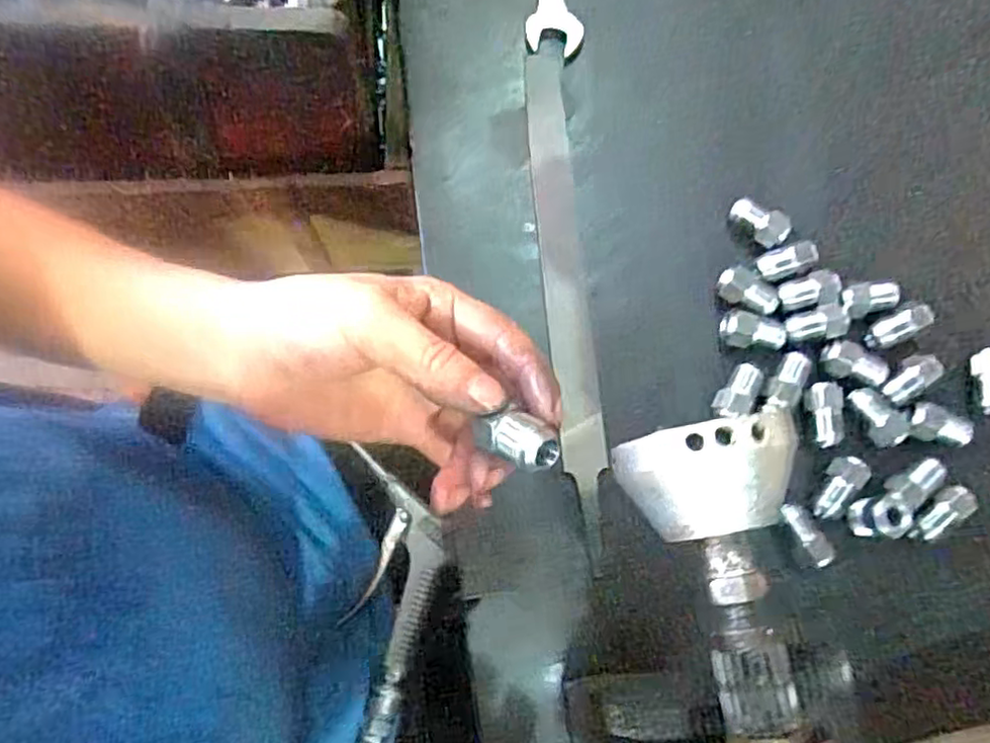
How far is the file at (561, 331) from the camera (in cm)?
37.9
